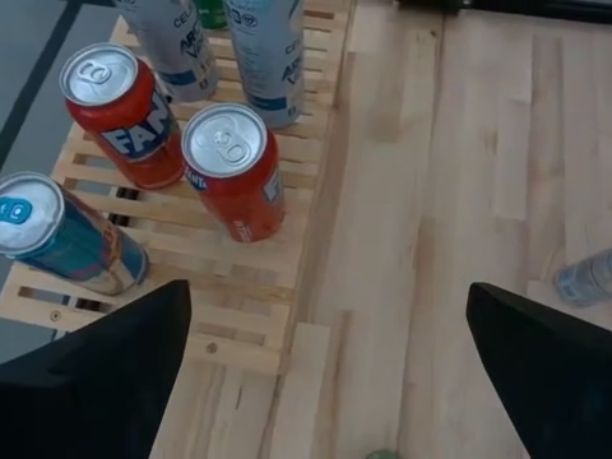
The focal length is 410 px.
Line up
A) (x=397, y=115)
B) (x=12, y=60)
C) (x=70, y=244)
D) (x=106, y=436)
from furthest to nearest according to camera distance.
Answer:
(x=12, y=60), (x=397, y=115), (x=70, y=244), (x=106, y=436)

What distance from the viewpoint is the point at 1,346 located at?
133.7cm

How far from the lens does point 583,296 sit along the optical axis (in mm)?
472

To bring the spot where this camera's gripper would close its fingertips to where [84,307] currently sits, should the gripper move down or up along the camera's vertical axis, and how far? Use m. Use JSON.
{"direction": "down", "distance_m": 0.048}

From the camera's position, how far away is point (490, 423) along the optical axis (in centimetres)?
46.2

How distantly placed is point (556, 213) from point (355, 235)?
0.884ft

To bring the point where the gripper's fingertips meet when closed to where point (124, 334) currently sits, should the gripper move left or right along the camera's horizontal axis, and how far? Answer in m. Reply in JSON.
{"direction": "left", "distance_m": 0.041}

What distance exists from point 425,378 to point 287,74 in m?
0.366

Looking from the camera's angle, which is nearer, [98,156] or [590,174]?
[98,156]

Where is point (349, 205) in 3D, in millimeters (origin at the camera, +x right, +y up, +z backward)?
(59, 31, -556)

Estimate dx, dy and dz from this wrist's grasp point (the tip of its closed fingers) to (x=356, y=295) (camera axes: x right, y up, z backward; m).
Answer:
(0.053, -0.062, -0.405)

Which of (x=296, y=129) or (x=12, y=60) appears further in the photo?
(x=12, y=60)

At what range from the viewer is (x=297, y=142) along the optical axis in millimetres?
398

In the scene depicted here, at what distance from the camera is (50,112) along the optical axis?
166.3cm

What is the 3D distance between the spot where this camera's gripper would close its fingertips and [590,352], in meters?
0.056

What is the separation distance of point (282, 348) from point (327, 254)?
0.215 meters

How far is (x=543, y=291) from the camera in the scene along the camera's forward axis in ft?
1.680

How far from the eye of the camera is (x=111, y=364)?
0.067m

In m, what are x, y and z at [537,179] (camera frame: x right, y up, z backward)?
(0.316, 0.069, -0.565)

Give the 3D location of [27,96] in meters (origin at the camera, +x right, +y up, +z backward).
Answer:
(-1.157, 0.553, -1.694)

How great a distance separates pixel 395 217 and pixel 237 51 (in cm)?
31.2

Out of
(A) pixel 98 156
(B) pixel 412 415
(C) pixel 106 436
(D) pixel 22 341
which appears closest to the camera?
(C) pixel 106 436

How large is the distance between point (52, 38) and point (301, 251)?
6.598 ft

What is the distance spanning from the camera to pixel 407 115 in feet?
1.981

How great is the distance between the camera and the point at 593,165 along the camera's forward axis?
57.0 cm

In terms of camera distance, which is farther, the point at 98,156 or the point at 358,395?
the point at 358,395

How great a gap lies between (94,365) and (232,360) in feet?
0.925
